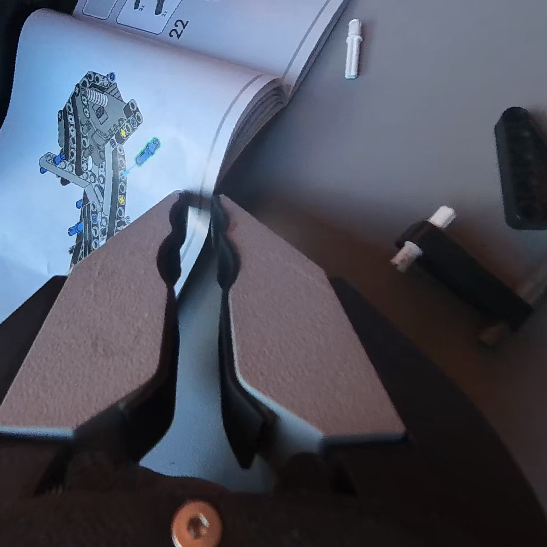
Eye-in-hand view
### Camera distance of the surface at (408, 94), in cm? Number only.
16.0

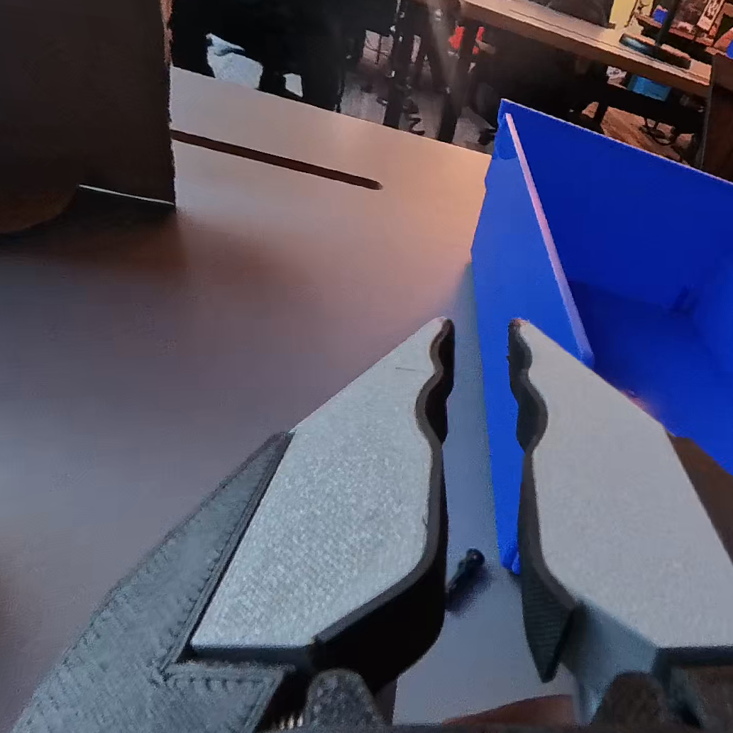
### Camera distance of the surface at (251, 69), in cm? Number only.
250.0

